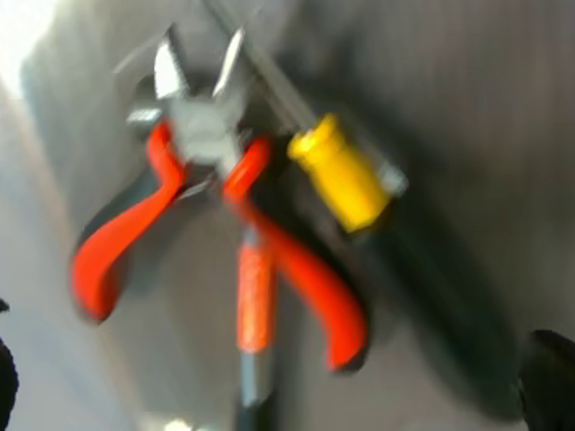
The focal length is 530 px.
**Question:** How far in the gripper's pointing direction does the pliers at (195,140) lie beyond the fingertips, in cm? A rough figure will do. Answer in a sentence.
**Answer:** In the gripper's forward direction, the gap from the tips to the pliers at (195,140) measures 3 centimetres.

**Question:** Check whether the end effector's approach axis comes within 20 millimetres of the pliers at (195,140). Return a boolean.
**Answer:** False

